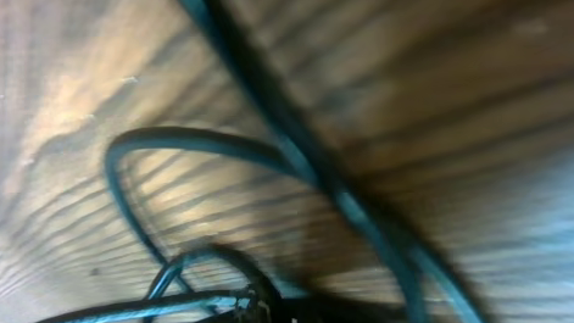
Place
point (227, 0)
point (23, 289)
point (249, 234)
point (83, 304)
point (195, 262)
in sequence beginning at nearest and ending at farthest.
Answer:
point (227, 0), point (249, 234), point (195, 262), point (83, 304), point (23, 289)

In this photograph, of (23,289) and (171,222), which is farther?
(23,289)

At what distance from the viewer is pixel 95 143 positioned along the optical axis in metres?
0.104

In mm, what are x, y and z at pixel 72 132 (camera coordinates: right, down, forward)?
(-57, -8, 107)

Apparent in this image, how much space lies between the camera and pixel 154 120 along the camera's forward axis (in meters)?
0.086

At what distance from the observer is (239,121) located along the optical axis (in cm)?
7.4

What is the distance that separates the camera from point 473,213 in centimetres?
6.3

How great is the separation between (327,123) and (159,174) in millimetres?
53

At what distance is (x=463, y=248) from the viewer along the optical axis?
0.068 metres

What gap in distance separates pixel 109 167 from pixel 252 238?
0.046 metres

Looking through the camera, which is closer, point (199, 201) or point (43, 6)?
point (43, 6)

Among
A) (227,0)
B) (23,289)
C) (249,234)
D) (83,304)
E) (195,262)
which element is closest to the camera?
(227,0)

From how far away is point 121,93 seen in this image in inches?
3.36

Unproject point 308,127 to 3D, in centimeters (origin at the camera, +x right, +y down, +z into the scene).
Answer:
(0.4, -0.6, 6.7)

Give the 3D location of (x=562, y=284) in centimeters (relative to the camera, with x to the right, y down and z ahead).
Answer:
(4.6, 2.0, 6.3)

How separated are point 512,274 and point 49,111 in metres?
0.114

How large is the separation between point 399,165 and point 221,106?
0.034 meters

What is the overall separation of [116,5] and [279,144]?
1.46 inches

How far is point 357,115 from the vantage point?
6.1 cm

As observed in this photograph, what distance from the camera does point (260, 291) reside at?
109 millimetres

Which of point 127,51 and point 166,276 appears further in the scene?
point 166,276

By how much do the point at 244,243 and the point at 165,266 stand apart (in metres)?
0.051

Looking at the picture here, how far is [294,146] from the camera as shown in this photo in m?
0.070
